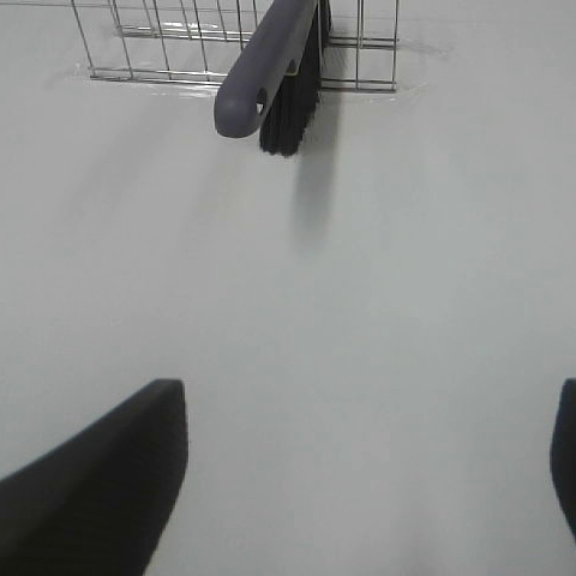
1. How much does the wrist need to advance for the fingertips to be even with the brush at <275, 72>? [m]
0.307 m
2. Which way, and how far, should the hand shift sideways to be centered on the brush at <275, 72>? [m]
Left by 0.055 m
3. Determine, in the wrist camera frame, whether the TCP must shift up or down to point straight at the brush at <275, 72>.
Up
